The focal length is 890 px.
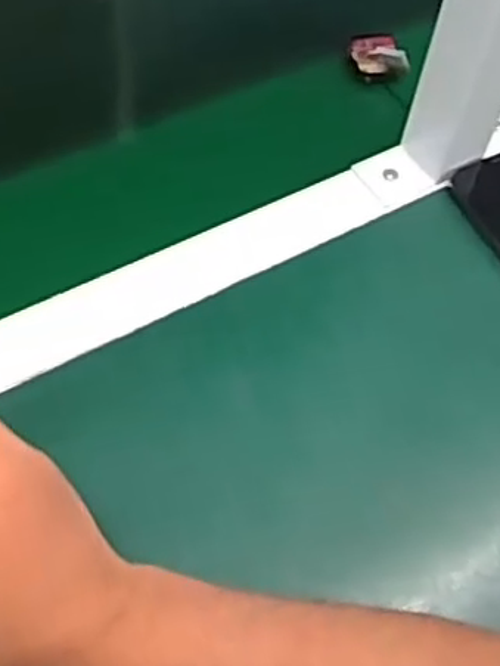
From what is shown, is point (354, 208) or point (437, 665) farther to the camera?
point (354, 208)

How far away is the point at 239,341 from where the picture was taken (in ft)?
1.621

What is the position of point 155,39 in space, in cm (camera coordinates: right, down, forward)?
(-10.0, -31.1, 91.5)

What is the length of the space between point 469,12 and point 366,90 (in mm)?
159

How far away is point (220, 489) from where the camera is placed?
1.499 ft

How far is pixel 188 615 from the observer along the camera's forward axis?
0.363 meters

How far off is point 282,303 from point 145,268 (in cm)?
8.4

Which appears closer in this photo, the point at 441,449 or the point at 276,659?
the point at 276,659

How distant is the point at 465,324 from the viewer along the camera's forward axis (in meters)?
0.507

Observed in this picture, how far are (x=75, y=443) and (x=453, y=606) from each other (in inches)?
7.79

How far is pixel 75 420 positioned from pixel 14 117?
722 millimetres

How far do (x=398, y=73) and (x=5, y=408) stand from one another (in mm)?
345

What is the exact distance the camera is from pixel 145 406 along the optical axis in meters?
0.476

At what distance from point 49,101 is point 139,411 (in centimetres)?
70.7

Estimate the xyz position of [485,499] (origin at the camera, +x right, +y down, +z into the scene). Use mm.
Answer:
(117, 81, 457)

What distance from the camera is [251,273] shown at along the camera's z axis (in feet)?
1.700

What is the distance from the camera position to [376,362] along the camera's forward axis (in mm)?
491

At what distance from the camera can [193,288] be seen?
51.2 cm

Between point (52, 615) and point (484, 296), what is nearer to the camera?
point (52, 615)

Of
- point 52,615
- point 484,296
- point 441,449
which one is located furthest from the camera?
point 484,296

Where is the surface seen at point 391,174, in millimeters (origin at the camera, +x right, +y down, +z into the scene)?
(90, -101, 562)

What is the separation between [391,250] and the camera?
0.533 meters

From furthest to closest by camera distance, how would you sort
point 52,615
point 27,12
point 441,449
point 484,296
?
point 27,12
point 484,296
point 441,449
point 52,615
